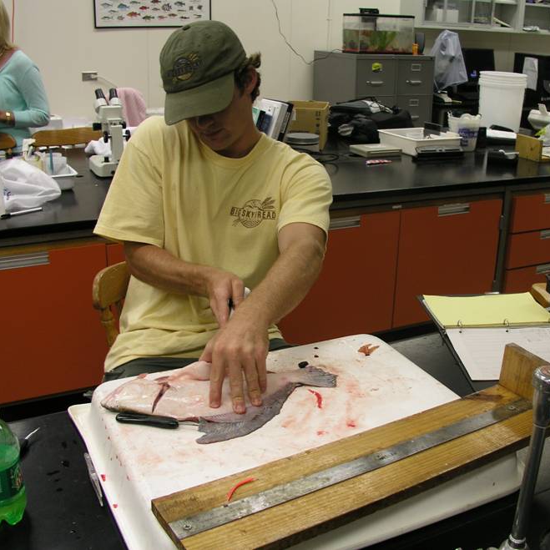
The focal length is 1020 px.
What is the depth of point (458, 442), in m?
2.193
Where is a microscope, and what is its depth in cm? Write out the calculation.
Position in the image: (109, 133)
Opposite edges: (106, 177), (112, 88)
Span in pixels = √((112 - 106)² + (177 - 88)²) = 89 px
Real span ≈ 35.5 cm
Distance = focal length · real span / span in pixels = 1020 · 35.5 / 89 = 406.9 cm
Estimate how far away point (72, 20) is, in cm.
595.0
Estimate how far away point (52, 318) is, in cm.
361.6
